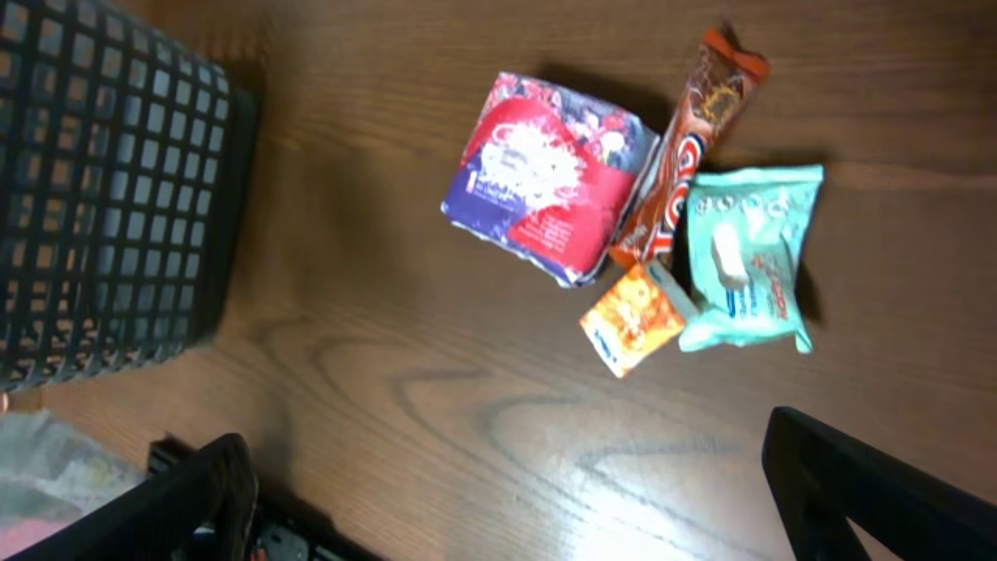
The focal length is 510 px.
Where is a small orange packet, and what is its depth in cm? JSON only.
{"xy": [636, 317], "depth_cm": 33.3}
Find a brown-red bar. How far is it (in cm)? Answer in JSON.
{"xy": [694, 141], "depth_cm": 33.4}
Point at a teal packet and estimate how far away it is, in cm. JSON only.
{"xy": [753, 256], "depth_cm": 31.2}
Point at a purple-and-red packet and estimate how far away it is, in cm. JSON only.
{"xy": [546, 178], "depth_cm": 35.4}
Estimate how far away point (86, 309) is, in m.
0.468
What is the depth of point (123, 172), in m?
0.470
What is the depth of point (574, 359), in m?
0.399
